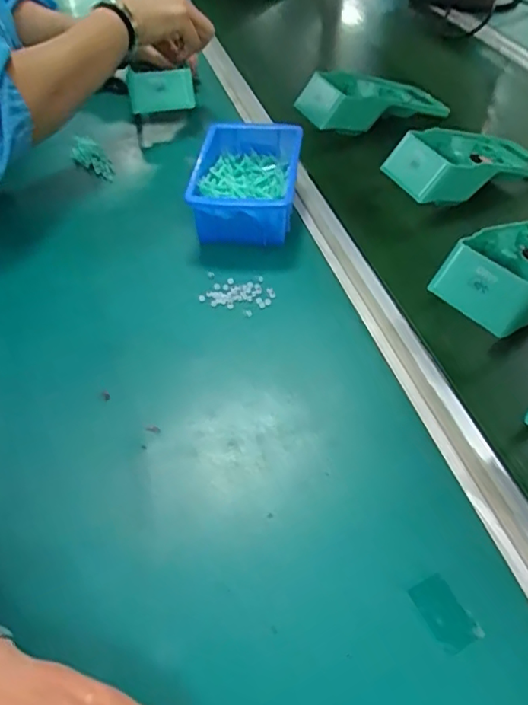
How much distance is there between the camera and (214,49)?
0.76 metres

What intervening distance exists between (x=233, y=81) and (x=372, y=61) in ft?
2.58

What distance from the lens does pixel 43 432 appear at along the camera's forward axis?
0.40 m

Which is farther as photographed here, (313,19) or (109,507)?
(313,19)

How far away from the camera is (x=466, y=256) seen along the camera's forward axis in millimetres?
458

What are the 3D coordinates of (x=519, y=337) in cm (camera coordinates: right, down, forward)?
(21.2, -1.2, 46.9)

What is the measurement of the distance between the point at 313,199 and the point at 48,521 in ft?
1.35

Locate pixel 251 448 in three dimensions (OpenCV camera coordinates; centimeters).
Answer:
(-0.9, 6.7, 39.2)

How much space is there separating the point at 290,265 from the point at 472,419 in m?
0.21

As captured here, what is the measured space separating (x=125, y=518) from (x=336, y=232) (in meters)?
0.34

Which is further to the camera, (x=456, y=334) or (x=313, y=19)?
(x=313, y=19)

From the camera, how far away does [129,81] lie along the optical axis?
0.68m

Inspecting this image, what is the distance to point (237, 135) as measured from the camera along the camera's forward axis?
600mm

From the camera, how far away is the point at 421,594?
0.33m

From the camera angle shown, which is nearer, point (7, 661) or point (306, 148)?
point (7, 661)

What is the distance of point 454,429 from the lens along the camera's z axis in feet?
1.32

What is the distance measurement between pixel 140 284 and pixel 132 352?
9.0 cm

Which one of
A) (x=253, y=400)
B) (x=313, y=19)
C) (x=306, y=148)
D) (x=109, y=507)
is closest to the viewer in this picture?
(x=109, y=507)

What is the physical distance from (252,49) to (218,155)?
70.1 centimetres

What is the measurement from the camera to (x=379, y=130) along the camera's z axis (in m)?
0.68

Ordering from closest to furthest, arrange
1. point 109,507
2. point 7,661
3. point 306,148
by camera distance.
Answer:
point 7,661, point 109,507, point 306,148

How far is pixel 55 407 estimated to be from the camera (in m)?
0.42

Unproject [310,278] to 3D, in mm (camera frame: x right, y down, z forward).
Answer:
(42, -67, 509)
